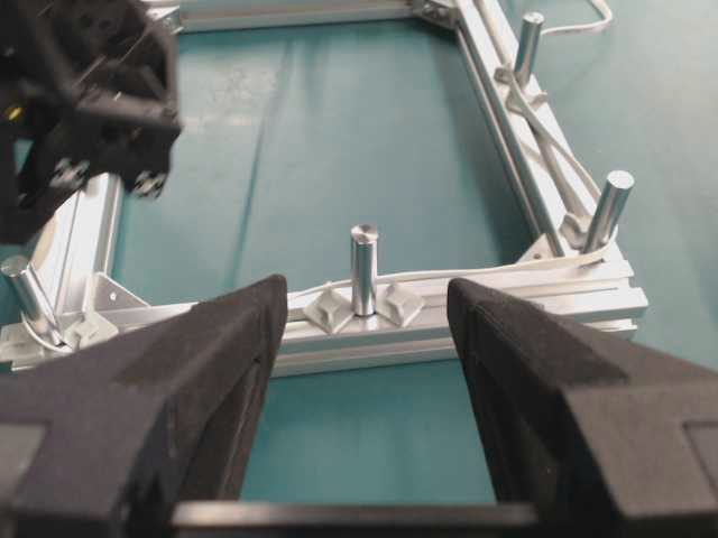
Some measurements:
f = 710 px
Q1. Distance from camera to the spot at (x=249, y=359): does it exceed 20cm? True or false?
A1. false

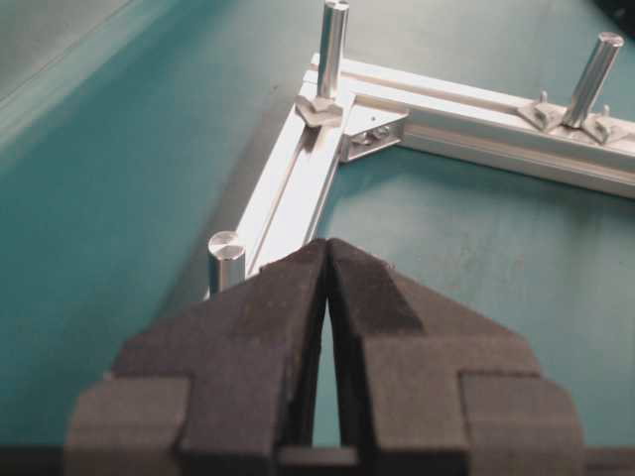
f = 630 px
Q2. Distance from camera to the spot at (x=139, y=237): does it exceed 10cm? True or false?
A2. true

